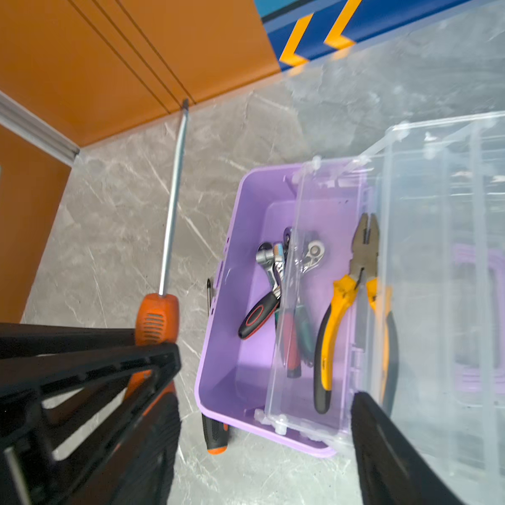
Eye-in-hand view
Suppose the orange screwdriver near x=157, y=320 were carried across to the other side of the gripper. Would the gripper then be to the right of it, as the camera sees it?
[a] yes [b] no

b

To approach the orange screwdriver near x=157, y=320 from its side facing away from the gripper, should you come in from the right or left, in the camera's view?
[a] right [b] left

b

